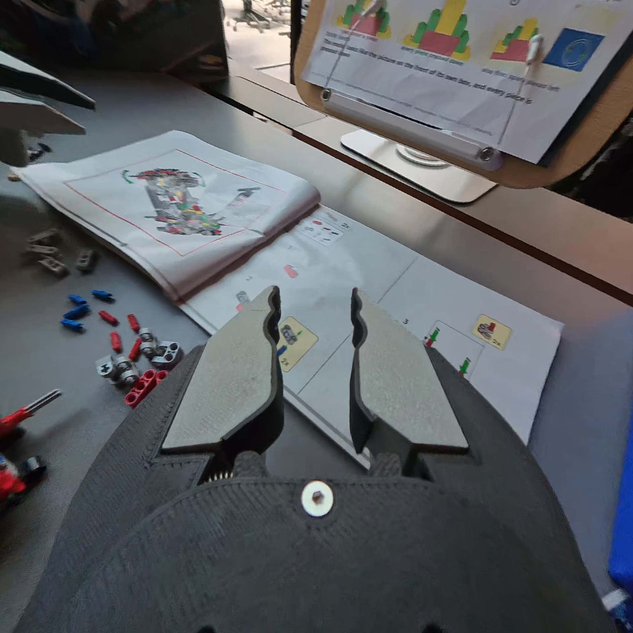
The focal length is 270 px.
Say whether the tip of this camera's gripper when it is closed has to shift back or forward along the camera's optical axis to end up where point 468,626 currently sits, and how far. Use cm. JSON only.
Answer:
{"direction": "back", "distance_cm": 11.6}

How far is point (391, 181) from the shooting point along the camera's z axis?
1.187ft

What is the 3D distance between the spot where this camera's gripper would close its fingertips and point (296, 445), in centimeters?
9.3

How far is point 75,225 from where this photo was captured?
0.841 feet

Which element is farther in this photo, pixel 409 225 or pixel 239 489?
pixel 409 225

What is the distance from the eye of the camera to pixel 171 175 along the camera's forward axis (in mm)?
303

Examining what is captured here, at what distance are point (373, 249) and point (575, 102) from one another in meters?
0.20

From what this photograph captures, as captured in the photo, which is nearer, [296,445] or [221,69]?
[296,445]

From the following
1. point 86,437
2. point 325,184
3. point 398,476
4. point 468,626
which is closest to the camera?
point 468,626

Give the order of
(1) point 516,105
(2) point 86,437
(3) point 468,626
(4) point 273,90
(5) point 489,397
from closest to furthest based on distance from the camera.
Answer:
(3) point 468,626 < (2) point 86,437 < (5) point 489,397 < (1) point 516,105 < (4) point 273,90

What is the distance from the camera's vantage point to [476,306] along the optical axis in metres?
0.23

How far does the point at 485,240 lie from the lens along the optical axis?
0.969 ft

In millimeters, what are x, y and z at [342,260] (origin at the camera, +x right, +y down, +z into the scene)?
(25, -53, 251)

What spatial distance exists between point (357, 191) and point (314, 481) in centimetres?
34.3

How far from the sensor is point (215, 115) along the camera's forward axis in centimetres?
43.5

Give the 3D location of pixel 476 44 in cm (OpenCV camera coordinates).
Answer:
(14.9, -25.3, 24.7)

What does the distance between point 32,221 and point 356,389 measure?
0.35 meters

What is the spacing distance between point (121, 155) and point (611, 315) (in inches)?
21.96

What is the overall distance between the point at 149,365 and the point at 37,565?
0.10 metres

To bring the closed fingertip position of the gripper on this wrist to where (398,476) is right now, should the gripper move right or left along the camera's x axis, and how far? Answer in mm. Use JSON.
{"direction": "right", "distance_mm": 18}

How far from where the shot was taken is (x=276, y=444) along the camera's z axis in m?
0.16

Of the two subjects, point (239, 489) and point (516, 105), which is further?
point (516, 105)

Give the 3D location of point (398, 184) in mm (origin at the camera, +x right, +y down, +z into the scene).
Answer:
(110, -179, 359)

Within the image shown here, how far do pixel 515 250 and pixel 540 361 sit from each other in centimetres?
14.5

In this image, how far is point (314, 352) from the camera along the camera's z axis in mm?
194

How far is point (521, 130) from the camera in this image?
9.63 inches

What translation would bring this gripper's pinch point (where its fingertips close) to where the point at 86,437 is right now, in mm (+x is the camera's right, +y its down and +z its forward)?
(-133, 84, 1)
